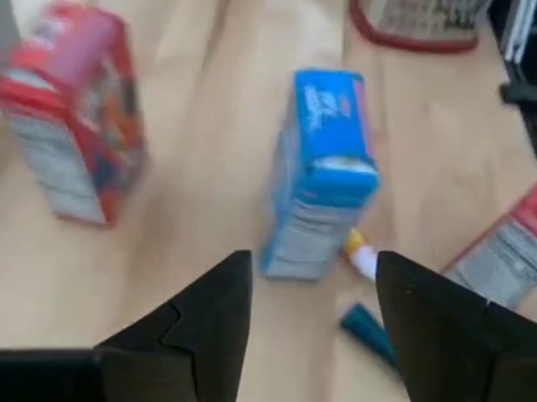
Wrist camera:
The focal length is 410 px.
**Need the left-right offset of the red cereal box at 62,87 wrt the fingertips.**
The horizontal offset in the image from the tool tip to the red cereal box at 62,87 is 0.113 meters left.

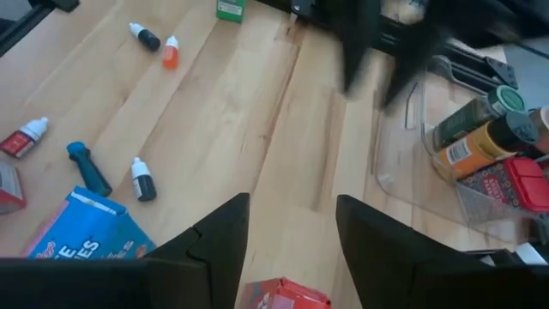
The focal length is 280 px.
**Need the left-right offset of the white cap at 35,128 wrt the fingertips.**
The horizontal offset in the image from the tool tip to the white cap at 35,128 is 0.256 meters left.

